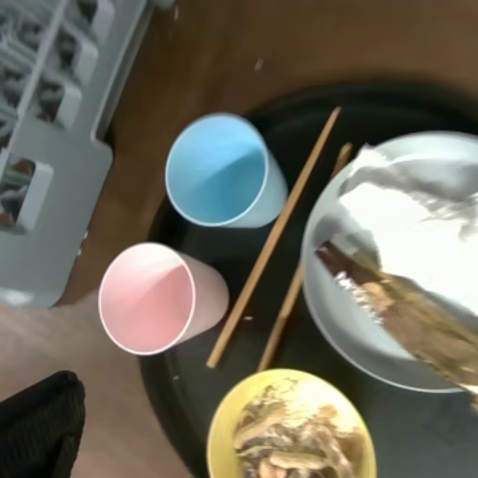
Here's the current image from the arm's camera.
What's the remaining forward stroke to the blue cup at (226, 183)?
(A) 1.17 metres
(B) 0.13 metres
(C) 0.56 metres
(D) 0.27 metres
(D)

What is the fingertip distance to the wooden chopstick at (279, 226)?
(A) 2.76 metres
(B) 0.59 metres
(C) 1.27 metres
(D) 0.27 metres
(D)

Should the TCP slide left or right to align with the blue cup at (226, 183)?
(A) right
(B) left
(B)

Would the pink cup at (163, 291) remain out ahead of the end effector after it moves 0.1 metres forward?
(A) Yes
(B) No
(A)

How far are the tips of the gripper jaws from the plate at (458, 161)?
(A) 0.16 metres
(B) 0.28 metres
(B)

Work out how far left or right the pink cup at (163, 291) is from the claw.
(A) right by 0.10 metres
(B) left by 0.10 metres
(B)

